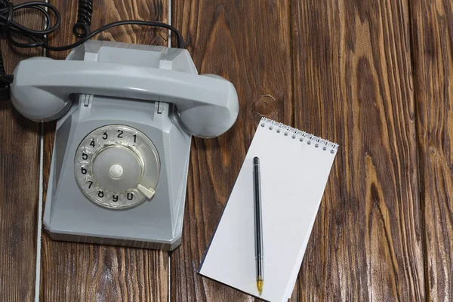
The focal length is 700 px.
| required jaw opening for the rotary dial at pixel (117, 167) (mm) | 82 |
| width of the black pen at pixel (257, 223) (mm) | 8 |
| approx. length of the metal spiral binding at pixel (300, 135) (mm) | 87 |
